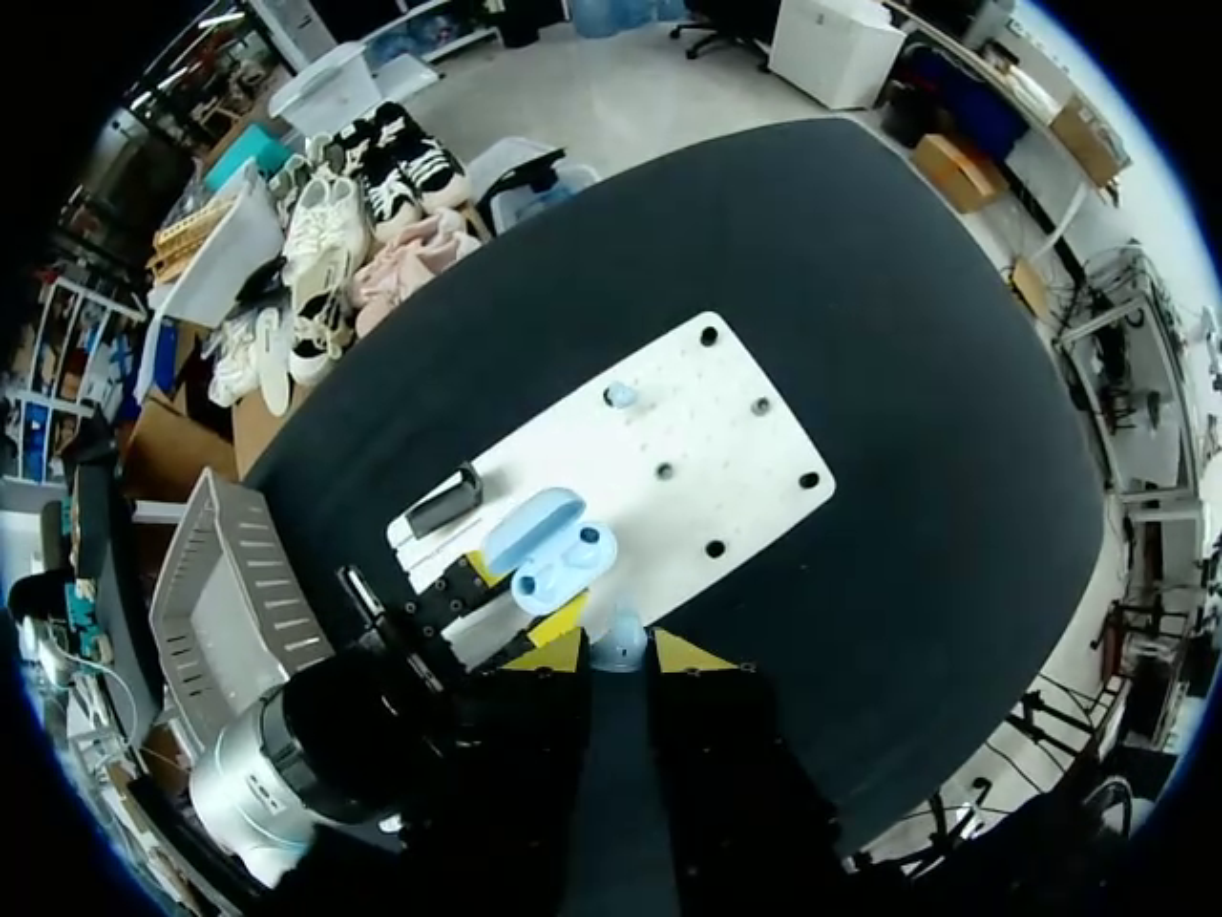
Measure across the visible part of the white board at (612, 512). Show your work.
Physical span ≈ 15.9 cm
Endpoints: (545, 410), (675, 606)
Apparent span = √((675 − 545)² + (606 − 410)²) = 235 px
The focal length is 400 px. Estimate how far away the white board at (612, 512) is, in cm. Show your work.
Depth = focal length × physical span ÷ apparent span = 400 × 15.9 ÷ 235 = 27.1 cm
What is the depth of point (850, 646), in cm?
25.4
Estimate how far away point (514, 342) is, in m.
0.287
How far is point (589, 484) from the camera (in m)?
0.266
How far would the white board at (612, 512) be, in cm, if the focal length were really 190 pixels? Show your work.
Depth = focal length × physical span ÷ apparent span = 190 × 15.9 ÷ 235 = 12.9 cm
